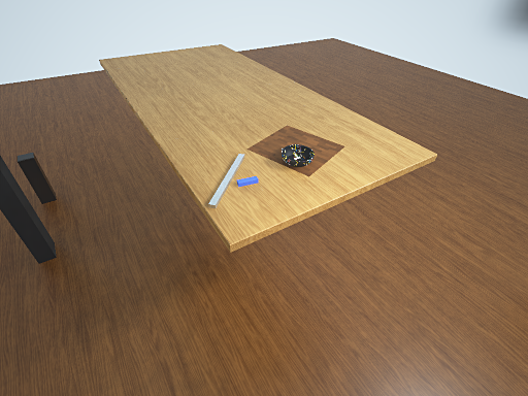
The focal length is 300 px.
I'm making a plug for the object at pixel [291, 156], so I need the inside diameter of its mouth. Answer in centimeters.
10
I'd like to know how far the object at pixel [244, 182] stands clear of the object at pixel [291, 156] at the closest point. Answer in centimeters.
12
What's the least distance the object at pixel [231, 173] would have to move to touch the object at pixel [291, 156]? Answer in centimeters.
12
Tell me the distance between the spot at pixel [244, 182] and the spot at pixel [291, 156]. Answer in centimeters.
22
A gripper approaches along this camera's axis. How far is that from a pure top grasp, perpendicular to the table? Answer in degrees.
50
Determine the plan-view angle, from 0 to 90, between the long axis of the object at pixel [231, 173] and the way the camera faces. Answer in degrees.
13
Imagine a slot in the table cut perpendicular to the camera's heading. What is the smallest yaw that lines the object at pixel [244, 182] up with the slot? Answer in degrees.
21
